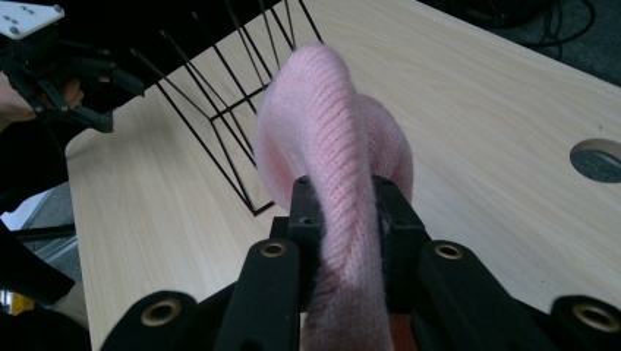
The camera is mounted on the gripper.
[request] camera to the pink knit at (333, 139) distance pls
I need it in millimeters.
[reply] The depth is 82 mm.
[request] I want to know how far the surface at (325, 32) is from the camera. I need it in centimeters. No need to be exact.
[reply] 51 cm from the camera.
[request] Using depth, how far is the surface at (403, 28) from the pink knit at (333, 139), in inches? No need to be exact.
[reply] The distance is about 18 in.
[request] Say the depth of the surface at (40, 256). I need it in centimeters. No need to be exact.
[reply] It's roughly 133 cm from the lens.
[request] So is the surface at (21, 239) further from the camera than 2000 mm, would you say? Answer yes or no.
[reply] No.
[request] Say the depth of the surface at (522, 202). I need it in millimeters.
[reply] The camera is 294 mm from the surface at (522, 202).
